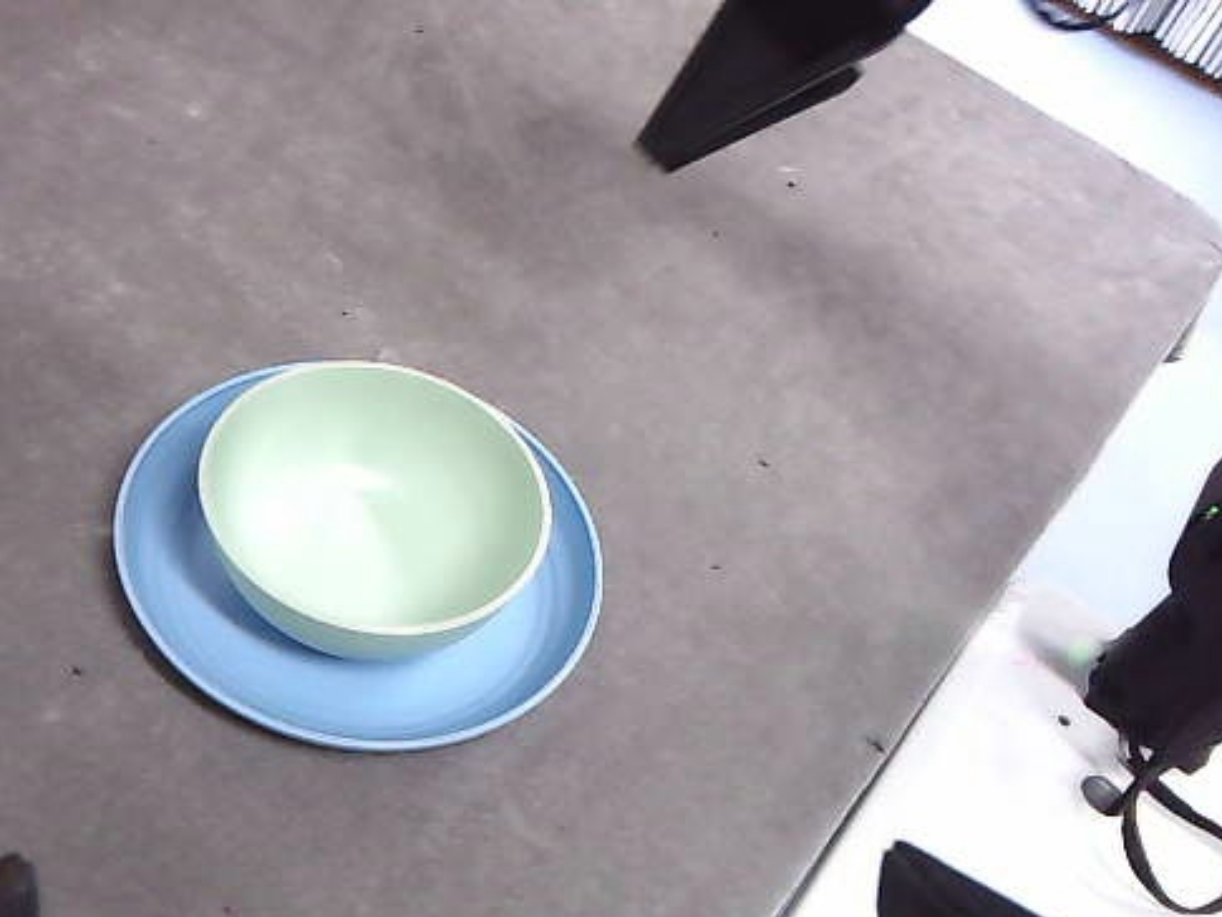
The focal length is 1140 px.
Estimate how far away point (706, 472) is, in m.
0.573
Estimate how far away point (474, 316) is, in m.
0.607
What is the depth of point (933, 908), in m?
0.107
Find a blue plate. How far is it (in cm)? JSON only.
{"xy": [474, 686], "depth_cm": 45.8}
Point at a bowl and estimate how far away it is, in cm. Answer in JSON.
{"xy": [374, 497], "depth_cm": 50.5}
